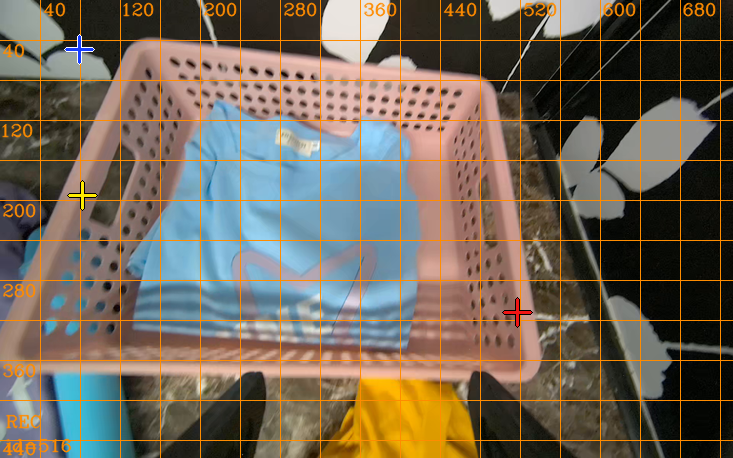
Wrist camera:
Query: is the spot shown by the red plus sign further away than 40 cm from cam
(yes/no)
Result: no
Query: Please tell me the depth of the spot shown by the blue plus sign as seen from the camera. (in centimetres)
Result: Somewhere near 29.5 cm.
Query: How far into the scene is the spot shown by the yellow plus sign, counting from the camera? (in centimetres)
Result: Approximately 17.8 cm.
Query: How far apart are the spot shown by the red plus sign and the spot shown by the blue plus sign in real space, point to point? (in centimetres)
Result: Looks like 51.8 cm.
